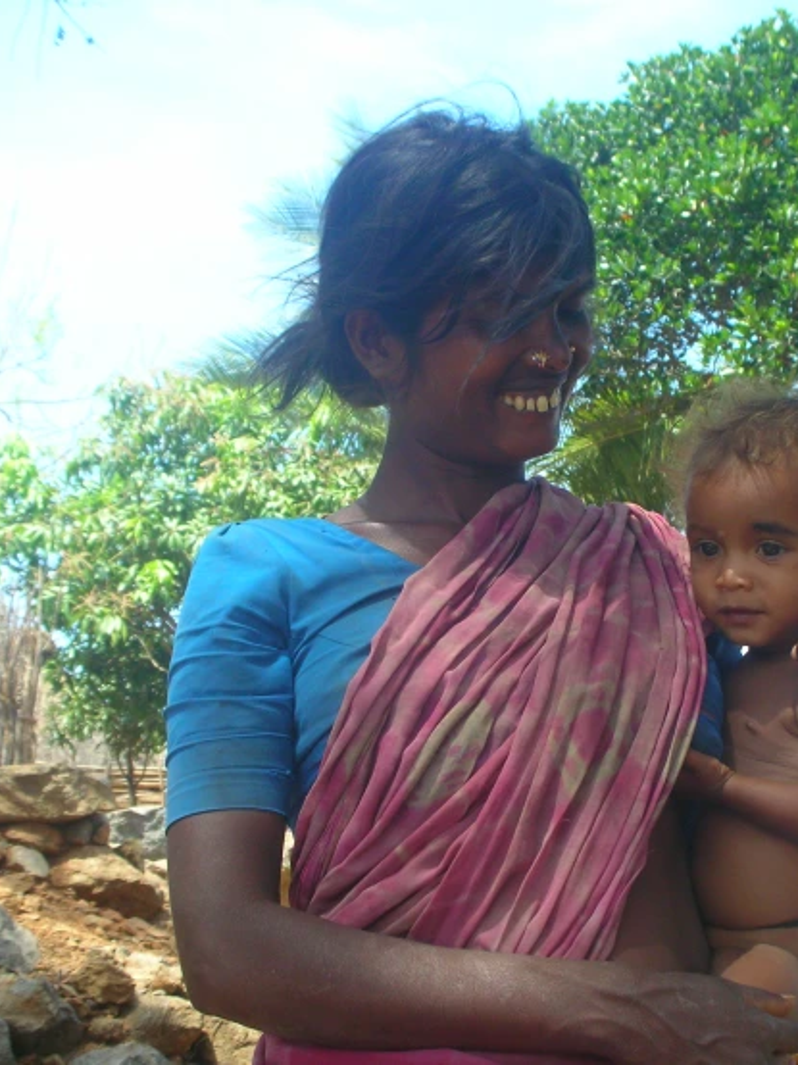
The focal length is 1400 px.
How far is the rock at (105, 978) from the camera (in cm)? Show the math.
Edge pixels: (80, 963), (131, 1002)
Physical span ≈ 23.0 cm
Apparent span = √((131 − 80)² + (1002 − 963)²) = 64 px
Distance from the camera = focal length × physical span / apparent span = 1400 × 23.0 / 64 = 503.1 cm
